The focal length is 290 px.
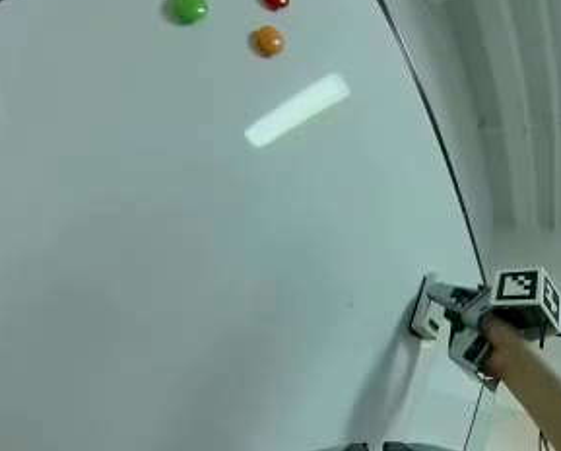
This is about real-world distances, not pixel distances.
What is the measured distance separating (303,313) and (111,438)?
0.647ft

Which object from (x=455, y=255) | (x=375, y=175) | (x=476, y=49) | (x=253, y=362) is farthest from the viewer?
(x=476, y=49)

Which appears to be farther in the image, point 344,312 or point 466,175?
point 466,175

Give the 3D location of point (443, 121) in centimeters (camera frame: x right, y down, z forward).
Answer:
(84.7, -62.0, 146.8)

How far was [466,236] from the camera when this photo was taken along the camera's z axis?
61.8 cm

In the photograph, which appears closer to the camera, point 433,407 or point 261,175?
point 261,175

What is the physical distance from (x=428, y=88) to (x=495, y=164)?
128.1 cm

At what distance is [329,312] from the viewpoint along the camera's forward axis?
30.8 centimetres

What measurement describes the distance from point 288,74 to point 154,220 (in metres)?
0.20

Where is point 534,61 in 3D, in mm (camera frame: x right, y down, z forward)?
(1518, -1218, 1428)

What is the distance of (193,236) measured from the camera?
0.759ft

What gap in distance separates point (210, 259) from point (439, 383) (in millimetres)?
542

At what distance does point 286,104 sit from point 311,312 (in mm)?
211

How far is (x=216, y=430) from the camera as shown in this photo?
211mm

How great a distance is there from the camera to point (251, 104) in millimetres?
276

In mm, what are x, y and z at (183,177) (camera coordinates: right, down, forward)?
(-73, -37, 232)

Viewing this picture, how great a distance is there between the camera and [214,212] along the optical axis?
24.5 centimetres

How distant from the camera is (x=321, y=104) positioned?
33.2 centimetres

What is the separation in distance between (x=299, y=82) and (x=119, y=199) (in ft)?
0.69

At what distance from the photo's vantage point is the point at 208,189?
0.24 m

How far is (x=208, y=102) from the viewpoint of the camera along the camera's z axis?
25.1 cm

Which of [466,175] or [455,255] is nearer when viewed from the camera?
[455,255]

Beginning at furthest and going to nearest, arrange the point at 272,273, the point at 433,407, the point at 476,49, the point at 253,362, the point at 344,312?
the point at 476,49
the point at 433,407
the point at 344,312
the point at 272,273
the point at 253,362
